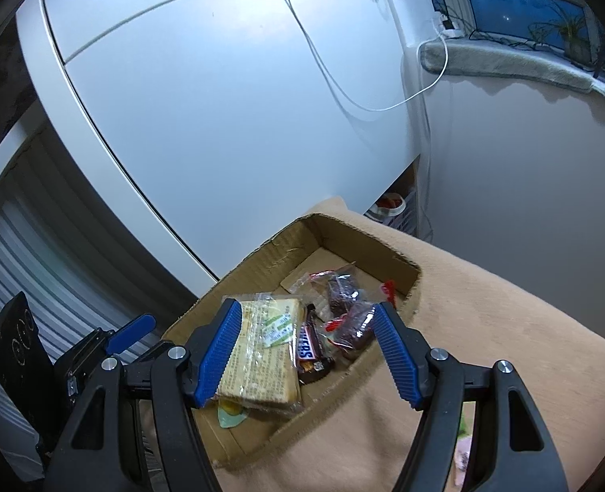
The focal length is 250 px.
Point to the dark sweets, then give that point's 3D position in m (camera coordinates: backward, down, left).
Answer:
(353, 322), at (-0.213, 0.070, -0.046)

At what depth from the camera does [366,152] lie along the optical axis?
1.556 feet

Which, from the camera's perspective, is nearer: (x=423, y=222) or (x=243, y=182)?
(x=243, y=182)

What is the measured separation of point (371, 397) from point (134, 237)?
0.31m

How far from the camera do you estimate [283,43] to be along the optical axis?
0.27 metres

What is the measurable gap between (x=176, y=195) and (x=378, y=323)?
27.3 cm

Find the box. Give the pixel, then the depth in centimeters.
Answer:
(272, 256), 30.2 centimeters

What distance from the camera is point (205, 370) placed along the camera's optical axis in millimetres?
70

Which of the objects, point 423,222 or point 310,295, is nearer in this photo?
point 310,295

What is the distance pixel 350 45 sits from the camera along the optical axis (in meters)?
0.33

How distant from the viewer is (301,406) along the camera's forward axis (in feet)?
0.66

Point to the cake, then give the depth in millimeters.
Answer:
[263,356], 200 millimeters

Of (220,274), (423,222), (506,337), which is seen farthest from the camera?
(423,222)

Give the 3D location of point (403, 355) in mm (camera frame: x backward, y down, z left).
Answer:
(-77, 39, -36)

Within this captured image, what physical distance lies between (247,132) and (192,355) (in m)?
0.30

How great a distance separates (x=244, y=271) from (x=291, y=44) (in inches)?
13.07

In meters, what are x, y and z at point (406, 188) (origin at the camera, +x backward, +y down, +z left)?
(-0.723, -0.183, -0.334)

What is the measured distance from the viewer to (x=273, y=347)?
205 mm

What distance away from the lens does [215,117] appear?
0.27 m

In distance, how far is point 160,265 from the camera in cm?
28.6
